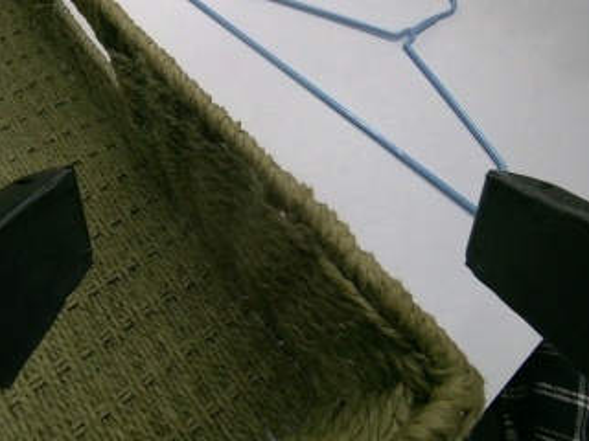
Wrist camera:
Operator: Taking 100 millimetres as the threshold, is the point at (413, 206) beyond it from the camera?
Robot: Yes
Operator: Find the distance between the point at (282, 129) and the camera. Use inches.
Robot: 10.6 inches
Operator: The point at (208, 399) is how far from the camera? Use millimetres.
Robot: 179 millimetres
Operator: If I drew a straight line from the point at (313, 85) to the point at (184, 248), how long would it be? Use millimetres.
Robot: 158 millimetres
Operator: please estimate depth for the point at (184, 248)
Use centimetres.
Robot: 21.1 centimetres
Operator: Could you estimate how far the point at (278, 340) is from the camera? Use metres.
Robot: 0.195 metres
